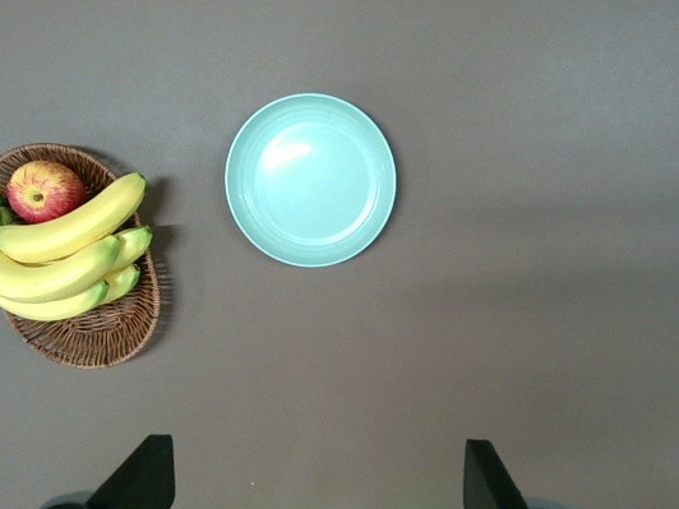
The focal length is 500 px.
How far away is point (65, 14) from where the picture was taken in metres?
0.58

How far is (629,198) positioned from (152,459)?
62.0cm

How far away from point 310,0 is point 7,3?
1.126ft

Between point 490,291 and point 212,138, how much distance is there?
0.39 m

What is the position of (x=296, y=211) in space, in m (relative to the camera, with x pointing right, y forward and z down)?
(-0.052, 0.606, -0.052)

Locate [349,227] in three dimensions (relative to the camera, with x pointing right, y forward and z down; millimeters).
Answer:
(12, 605, -32)

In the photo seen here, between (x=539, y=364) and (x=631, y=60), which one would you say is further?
(x=539, y=364)

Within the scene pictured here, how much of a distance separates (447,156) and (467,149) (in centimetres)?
2.5

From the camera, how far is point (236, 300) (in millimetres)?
636

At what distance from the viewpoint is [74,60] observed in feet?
1.93

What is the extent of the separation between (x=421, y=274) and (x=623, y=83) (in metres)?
0.32

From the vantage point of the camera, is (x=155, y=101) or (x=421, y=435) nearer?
(x=155, y=101)

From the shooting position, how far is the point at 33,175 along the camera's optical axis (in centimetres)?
54.6

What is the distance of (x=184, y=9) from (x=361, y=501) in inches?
26.44

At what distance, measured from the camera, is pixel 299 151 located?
1.947ft

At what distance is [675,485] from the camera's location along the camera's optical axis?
659mm

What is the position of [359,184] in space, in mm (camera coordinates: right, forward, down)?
(24, 596, -83)

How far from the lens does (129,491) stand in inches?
4.64

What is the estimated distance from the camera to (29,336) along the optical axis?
62.6cm

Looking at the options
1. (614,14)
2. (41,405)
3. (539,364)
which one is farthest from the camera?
(41,405)

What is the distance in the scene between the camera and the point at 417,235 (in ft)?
2.00

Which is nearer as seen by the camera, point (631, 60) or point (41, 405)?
point (631, 60)

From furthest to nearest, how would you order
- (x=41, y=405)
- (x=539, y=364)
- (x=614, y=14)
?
(x=41, y=405)
(x=539, y=364)
(x=614, y=14)
